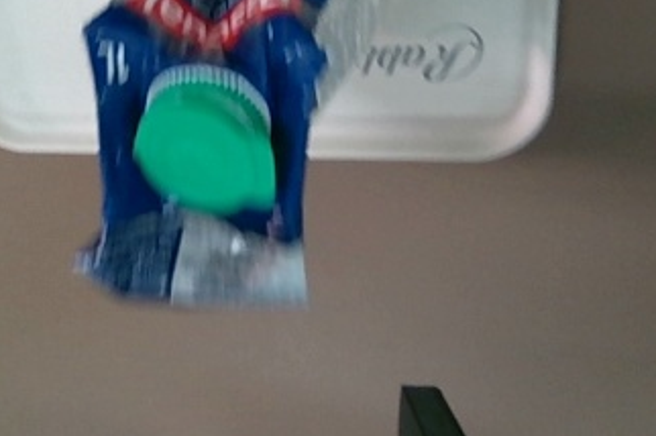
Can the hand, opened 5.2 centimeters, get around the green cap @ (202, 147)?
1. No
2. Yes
2
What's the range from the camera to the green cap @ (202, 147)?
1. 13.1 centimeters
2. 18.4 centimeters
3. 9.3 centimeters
2
